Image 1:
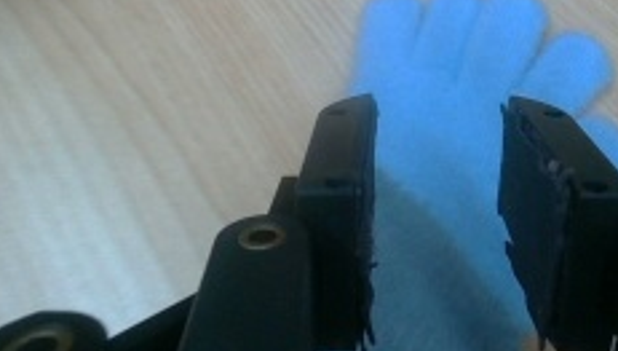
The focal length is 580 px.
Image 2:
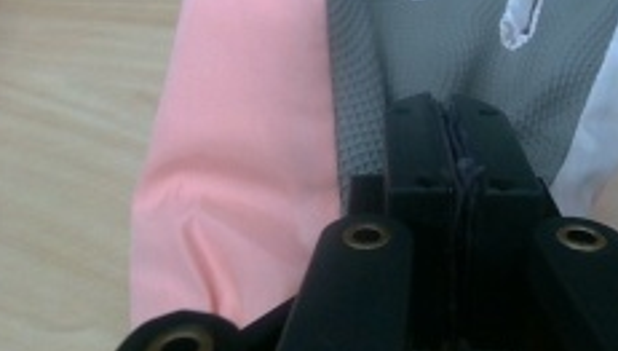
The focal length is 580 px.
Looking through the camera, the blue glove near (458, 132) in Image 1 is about 6.0in away.
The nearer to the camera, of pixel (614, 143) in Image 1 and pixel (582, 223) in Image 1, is pixel (582, 223) in Image 1.
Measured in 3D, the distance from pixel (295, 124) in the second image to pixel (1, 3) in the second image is 10.5in.
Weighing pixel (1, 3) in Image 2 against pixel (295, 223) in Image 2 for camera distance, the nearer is pixel (295, 223) in Image 2.
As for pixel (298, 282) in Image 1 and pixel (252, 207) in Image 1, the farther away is pixel (252, 207) in Image 1.
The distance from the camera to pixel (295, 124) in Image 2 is 5.0in.
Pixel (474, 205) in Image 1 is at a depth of 5.4in.
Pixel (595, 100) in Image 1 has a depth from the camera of 6.2in.
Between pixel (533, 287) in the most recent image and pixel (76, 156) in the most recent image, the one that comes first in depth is pixel (533, 287) in the most recent image.
